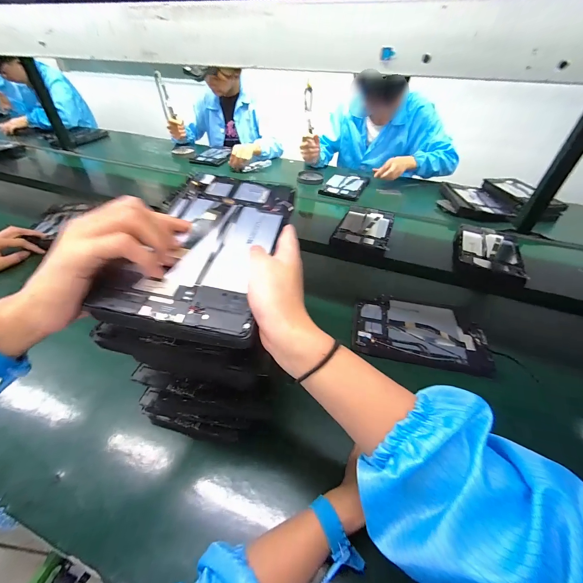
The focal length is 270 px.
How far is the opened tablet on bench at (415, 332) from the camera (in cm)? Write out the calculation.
Opposite edges: (353, 327), (490, 351)
True size ≈ 27.1 cm
Size in pixels = √((490 − 353)² + (351 − 327)²) = 139 px
Depth = focal length × true size ÷ size in pixels = 270 × 27.1 ÷ 139 = 52.6 cm
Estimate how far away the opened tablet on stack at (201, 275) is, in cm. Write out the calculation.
Opposite edges: (212, 175), (165, 337)
True size ≈ 18.6 cm
Size in pixels = √((212 − 165)² + (337 − 175)²) = 169 px
Depth = focal length × true size ÷ size in pixels = 270 × 18.6 ÷ 169 = 29.7 cm
